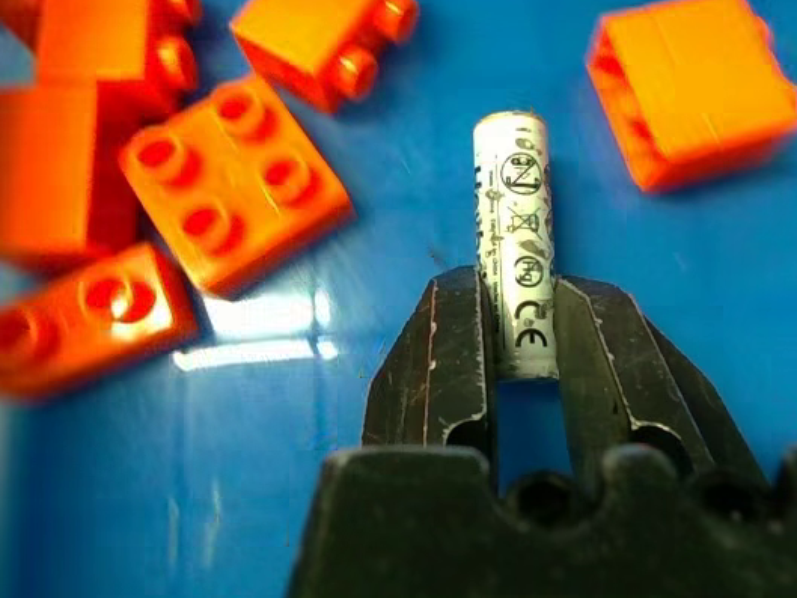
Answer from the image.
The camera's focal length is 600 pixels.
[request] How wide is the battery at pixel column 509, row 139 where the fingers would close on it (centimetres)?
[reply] 1.5 centimetres.
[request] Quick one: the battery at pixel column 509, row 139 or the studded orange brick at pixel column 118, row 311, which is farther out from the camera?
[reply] The battery.
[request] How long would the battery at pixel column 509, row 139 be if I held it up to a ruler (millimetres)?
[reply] 54 millimetres.
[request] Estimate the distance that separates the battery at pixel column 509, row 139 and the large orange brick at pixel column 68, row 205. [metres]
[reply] 0.080 metres.
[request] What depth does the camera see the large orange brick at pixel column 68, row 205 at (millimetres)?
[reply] 99 millimetres.
